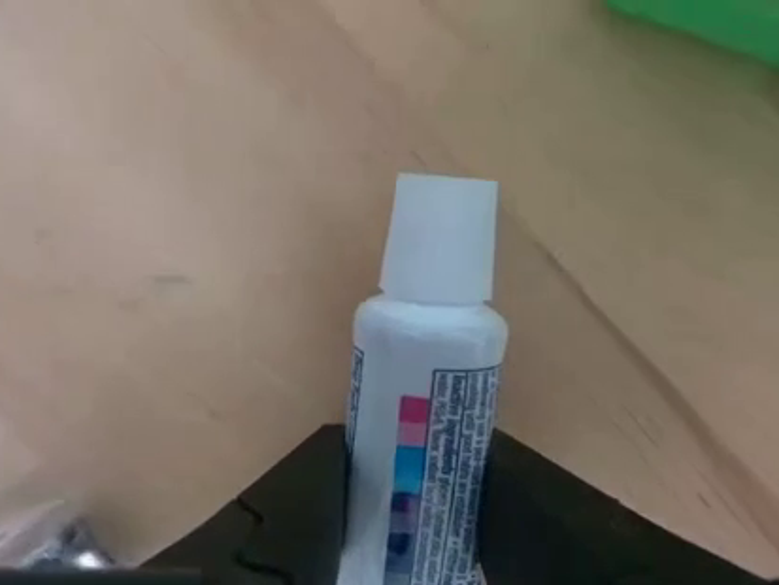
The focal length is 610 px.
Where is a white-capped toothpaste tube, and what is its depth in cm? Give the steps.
Location: (430, 333)
Endpoints: (348, 425), (491, 433)
Size in pixels = sqrt((491 - 348)^2 + (433 - 425)^2) = 143 px
Actual size ≈ 2.0 cm
Distance from the camera = focal length * actual size / size in pixels = 610 * 2.0 / 143 = 8.5 cm
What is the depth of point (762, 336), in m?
0.11
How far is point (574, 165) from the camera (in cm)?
10.7
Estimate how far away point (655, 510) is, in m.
0.11
